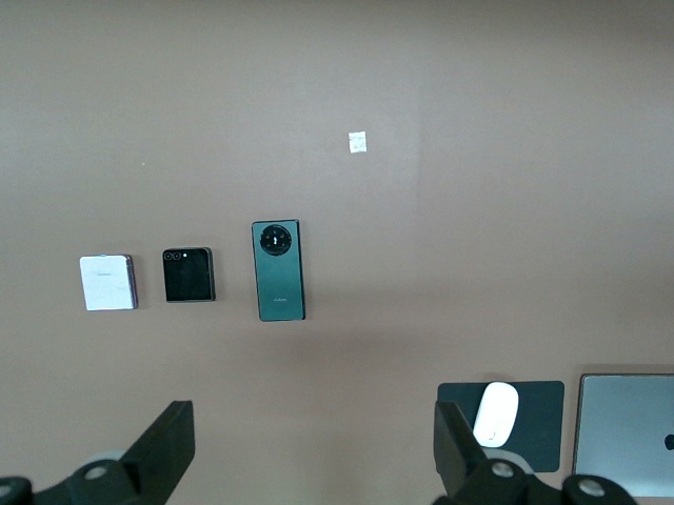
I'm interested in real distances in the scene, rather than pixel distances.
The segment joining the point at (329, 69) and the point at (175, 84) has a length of 22.6 cm.
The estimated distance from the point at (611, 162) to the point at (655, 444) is 46.8 cm.
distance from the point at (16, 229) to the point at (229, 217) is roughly 33.2 cm
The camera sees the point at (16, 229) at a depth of 62.6 cm.
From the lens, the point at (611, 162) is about 60.8 cm away.
